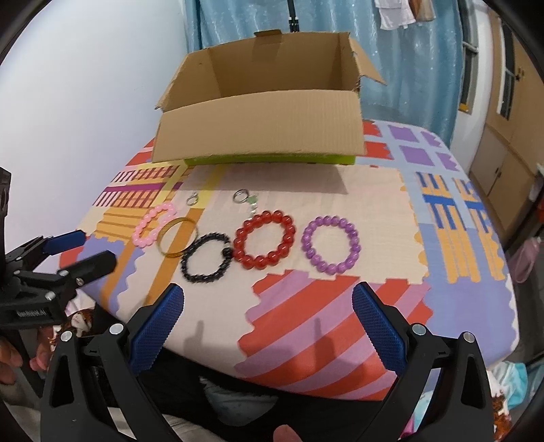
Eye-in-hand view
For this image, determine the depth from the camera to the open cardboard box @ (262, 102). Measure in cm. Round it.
24 cm
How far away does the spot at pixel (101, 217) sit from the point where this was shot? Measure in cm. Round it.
33 cm
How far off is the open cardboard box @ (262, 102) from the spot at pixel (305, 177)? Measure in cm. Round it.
12 cm
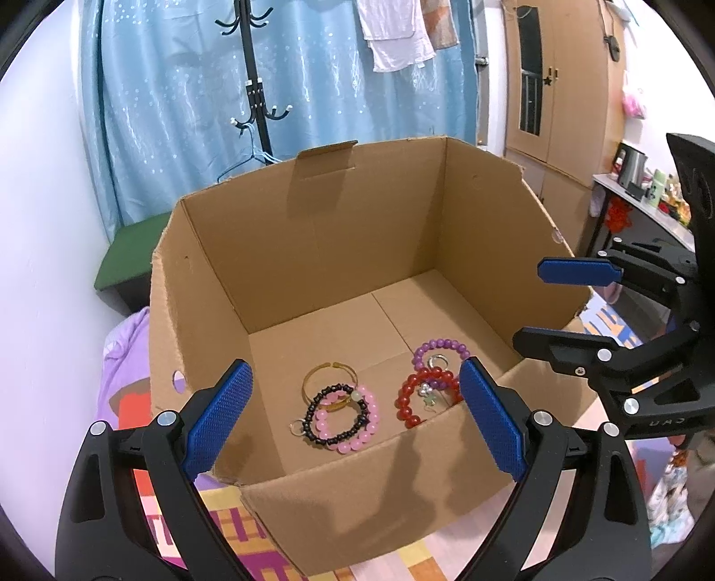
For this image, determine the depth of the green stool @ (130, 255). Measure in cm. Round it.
77 cm
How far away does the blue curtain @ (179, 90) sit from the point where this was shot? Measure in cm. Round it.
68 cm
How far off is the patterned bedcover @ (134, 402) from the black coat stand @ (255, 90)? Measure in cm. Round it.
87 cm
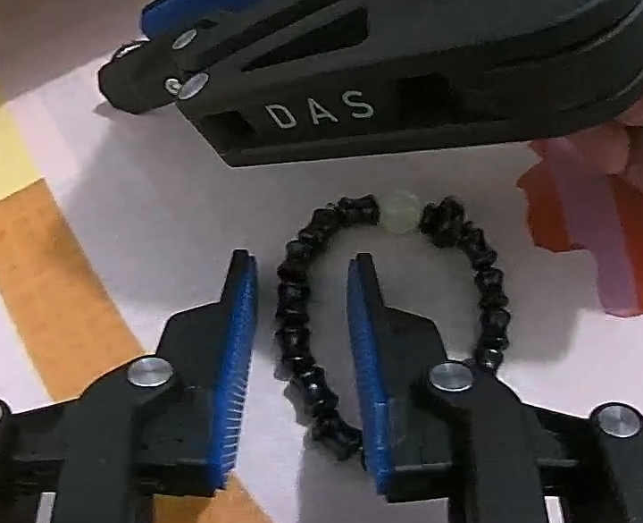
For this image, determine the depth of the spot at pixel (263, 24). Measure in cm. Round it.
10 cm
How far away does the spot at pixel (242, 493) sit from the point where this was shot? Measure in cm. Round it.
11 cm
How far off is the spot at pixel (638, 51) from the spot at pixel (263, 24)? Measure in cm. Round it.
7 cm
